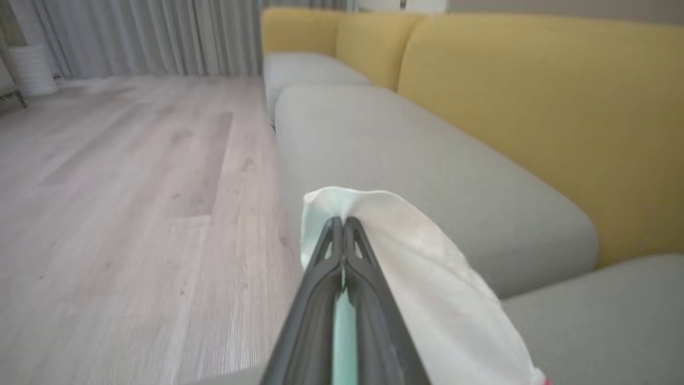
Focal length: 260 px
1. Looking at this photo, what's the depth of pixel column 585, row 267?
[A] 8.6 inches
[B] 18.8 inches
[B] 18.8 inches
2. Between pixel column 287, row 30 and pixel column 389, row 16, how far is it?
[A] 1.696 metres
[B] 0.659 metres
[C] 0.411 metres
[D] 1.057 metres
[D] 1.057 metres
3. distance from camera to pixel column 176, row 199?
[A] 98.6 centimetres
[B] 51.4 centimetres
[A] 98.6 centimetres
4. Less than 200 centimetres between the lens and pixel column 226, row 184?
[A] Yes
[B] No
[A] Yes
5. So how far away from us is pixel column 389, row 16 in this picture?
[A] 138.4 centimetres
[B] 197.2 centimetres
[A] 138.4 centimetres
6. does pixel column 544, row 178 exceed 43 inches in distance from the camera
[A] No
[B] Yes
[A] No
